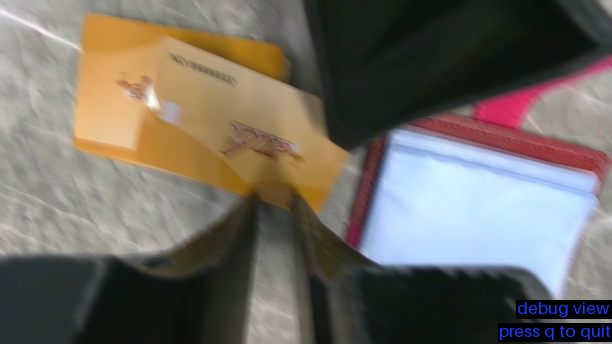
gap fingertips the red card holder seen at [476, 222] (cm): 9.0
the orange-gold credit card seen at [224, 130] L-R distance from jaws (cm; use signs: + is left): +2.0
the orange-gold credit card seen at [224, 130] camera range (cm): 13.5
